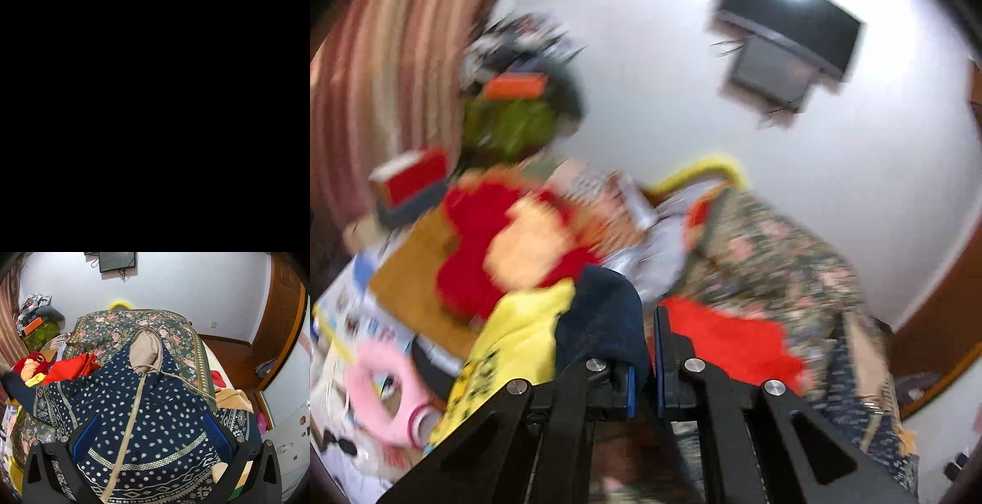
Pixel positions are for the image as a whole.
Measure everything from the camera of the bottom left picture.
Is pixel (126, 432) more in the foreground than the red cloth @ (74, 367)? yep
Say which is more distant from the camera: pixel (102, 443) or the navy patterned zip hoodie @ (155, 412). navy patterned zip hoodie @ (155, 412)
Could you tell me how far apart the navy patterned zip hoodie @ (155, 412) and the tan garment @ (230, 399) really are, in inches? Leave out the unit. 9.7
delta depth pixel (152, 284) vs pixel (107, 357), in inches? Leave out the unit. 22.1
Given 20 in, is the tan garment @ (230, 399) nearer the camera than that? yep
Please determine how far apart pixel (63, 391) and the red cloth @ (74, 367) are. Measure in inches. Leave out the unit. 4.7
